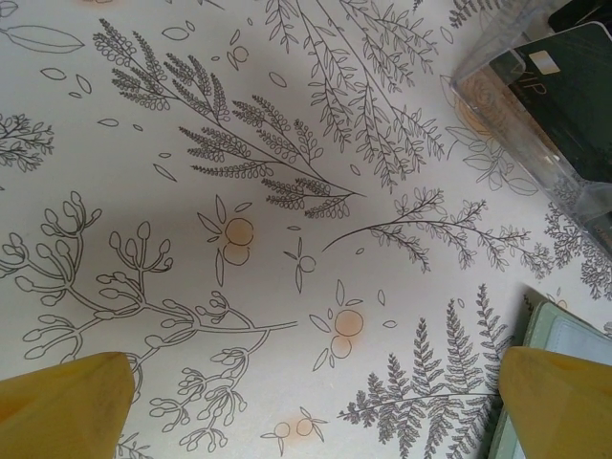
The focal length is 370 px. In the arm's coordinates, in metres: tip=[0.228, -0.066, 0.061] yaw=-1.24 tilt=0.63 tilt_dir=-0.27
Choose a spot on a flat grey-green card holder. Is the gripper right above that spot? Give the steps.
Flat grey-green card holder: at (564, 335)
Where the gripper would land: (264, 329)
Offset right in the image ~ 0.156 m
Offset up in the image ~ -0.017 m
Image right, in the arm's axes = (cos(yaw), sin(yaw)) = (cos(-1.24), sin(-1.24)) = (0.325, -0.946)
Image up, in the arm's axes = (-sin(yaw), cos(yaw)) = (0.946, 0.325)
Move = offset right * image right + offset up * image up = 0.156 * (0.325, -0.946) + (-0.017) * (0.946, 0.325) = (0.035, -0.153) m
Target = tip + move = (0.228, -0.066) + (0.035, -0.153) = (0.263, -0.219) m
Length of the move = sqrt(0.035**2 + (-0.153)**2) = 0.157 m
Lined up (within 0.02 m)? 0.157 >= 0.02, so no
